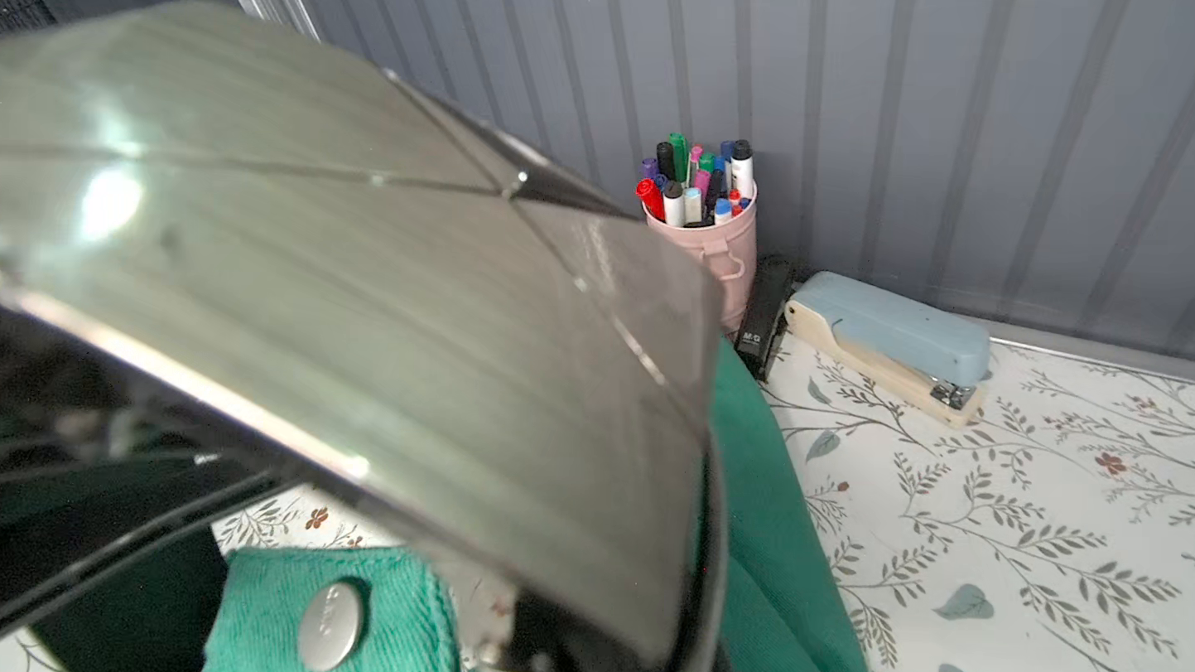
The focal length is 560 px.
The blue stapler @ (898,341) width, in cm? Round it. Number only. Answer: 7
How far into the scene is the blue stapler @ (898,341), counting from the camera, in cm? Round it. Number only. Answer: 40
